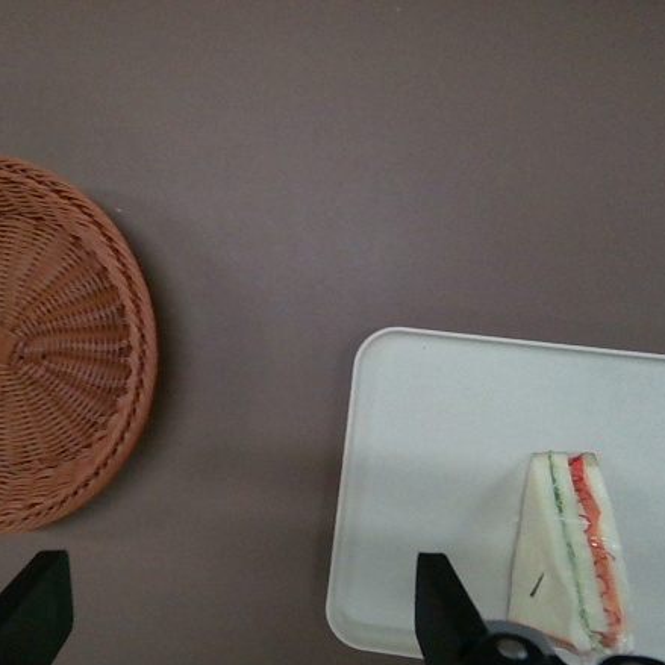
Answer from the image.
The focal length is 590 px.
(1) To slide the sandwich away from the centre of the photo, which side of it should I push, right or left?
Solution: left
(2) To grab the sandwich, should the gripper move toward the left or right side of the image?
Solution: right
